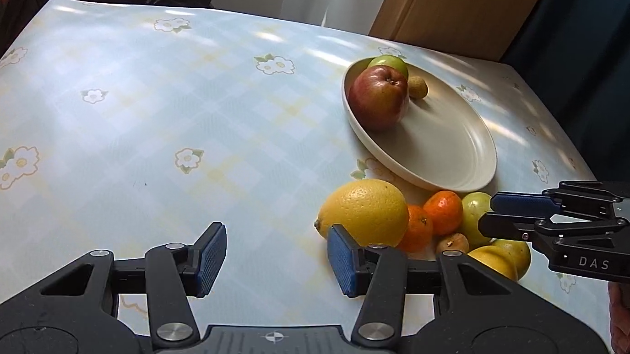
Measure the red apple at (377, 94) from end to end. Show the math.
Physical size ≈ 6.1 cm
Edge pixels: (375, 66), (380, 130)
Size in the image = √((380 - 375)² + (130 - 66)²) = 64 px
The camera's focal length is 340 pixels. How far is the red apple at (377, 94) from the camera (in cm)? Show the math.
Depth = focal length × physical size / size in the image = 340 × 6.1 / 64 = 32.4 cm
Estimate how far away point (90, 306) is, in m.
0.063
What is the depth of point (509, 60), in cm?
62.9
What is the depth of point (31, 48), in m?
0.300
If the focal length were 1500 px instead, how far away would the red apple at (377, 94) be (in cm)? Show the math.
Depth = focal length × physical size / size in the image = 1500 × 6.1 / 64 = 143.0 cm
